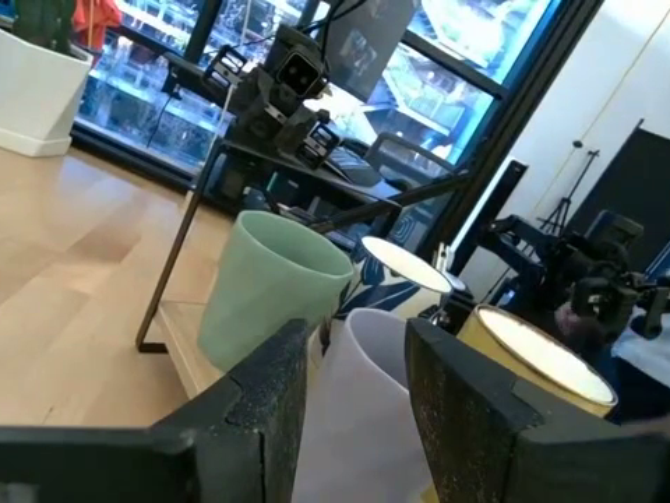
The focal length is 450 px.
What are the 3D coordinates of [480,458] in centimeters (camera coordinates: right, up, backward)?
(2.2, -3.1, -6.9)

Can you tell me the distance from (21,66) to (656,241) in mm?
2933

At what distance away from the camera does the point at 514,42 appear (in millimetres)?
2818

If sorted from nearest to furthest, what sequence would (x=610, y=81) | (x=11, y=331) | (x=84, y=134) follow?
(x=11, y=331)
(x=84, y=134)
(x=610, y=81)

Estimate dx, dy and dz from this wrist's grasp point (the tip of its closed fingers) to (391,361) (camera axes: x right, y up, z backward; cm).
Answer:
(2.9, -4.5, -16.0)

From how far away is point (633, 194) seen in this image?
267.3 cm

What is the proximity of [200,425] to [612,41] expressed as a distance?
3396 millimetres

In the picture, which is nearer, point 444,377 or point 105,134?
point 444,377

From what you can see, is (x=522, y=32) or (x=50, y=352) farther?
(x=522, y=32)

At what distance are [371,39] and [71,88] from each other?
2.978 feet

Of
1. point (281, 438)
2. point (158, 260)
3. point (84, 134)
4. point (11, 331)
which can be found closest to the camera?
point (281, 438)

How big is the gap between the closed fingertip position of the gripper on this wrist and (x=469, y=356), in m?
0.03

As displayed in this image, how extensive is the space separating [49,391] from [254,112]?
0.37m

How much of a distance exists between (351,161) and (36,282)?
1059mm

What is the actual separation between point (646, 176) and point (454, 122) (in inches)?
44.84

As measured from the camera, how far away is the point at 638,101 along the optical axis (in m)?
2.80

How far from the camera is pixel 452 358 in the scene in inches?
3.26

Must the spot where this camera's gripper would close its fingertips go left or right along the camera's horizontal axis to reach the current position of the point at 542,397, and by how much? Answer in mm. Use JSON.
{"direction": "right", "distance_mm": 27}

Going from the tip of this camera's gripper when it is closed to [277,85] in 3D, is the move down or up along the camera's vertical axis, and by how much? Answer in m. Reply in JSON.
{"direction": "up", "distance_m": 0.224}

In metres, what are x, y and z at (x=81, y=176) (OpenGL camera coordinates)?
(-0.363, 0.107, -0.626)

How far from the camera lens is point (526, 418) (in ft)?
0.20

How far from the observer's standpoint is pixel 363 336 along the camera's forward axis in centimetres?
26.2

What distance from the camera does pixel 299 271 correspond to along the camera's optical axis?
0.28m

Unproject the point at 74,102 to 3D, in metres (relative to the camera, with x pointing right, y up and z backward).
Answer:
(-0.359, 0.205, -0.602)

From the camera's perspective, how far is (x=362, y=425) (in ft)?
0.68

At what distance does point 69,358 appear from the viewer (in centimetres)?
31.9

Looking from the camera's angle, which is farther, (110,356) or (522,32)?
(522,32)
